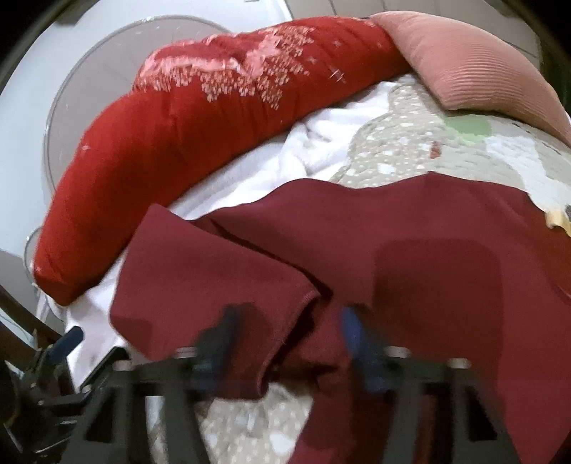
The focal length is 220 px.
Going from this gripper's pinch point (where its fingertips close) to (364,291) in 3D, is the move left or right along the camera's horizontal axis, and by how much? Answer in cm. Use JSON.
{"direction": "right", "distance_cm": 4.1}

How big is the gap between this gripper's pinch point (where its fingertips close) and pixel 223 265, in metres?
0.049

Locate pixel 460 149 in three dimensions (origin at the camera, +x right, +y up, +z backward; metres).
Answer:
(0.197, 0.118, -0.171)

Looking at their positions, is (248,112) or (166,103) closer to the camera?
(166,103)

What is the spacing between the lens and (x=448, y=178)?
0.465 ft

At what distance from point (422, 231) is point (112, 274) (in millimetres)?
349

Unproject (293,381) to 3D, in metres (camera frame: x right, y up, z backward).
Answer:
(0.004, -0.076, -0.117)

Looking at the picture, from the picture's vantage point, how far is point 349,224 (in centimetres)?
13.1

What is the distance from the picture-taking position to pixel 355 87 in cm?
28.8

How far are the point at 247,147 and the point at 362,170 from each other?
0.502 feet

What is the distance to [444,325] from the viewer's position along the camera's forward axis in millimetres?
94

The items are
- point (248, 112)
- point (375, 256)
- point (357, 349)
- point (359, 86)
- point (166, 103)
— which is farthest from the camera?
point (359, 86)

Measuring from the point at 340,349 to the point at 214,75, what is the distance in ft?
0.986

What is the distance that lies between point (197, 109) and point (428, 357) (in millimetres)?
293

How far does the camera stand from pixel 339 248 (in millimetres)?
122

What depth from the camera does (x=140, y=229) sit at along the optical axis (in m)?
0.153

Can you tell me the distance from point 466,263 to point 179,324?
0.605ft

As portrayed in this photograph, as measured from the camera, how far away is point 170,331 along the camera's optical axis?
118mm

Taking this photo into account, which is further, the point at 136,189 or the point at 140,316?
the point at 136,189

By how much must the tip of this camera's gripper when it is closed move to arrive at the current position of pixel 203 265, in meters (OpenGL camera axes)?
(-0.054, 0.029, -0.004)

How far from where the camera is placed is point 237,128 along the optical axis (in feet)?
0.751

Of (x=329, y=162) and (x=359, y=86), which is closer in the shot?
(x=329, y=162)

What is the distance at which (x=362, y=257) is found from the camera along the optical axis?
4.69 inches

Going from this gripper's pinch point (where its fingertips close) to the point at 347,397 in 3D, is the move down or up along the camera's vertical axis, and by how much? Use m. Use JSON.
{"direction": "down", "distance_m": 0.037}

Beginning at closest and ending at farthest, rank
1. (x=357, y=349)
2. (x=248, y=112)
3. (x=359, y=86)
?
1. (x=357, y=349)
2. (x=248, y=112)
3. (x=359, y=86)

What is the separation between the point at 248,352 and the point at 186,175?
220 mm

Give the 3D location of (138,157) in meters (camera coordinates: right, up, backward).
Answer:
(-0.158, 0.102, -0.181)
